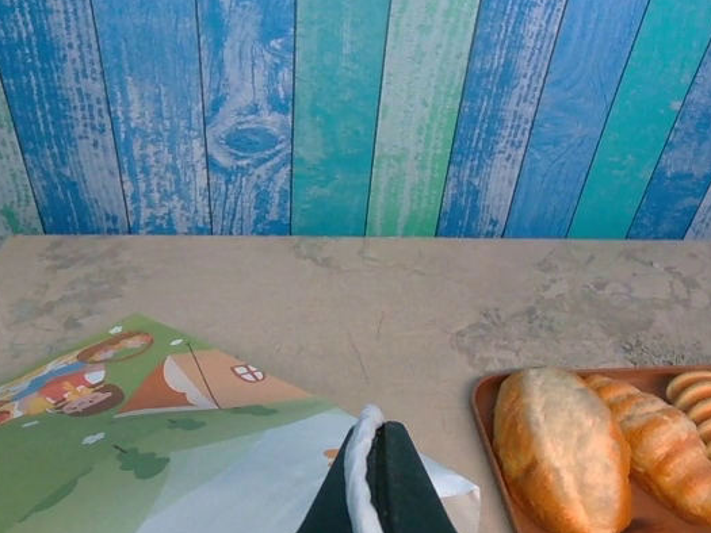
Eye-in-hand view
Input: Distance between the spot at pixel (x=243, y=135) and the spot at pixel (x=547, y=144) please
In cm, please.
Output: 36.6 cm
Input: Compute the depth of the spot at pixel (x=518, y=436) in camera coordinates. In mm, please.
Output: 380 mm
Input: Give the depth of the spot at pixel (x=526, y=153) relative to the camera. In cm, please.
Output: 64.7 cm
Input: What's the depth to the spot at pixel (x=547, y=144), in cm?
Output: 64.3 cm
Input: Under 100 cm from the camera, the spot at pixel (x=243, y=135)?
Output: Yes
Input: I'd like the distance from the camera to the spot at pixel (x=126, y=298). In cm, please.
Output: 53.0 cm
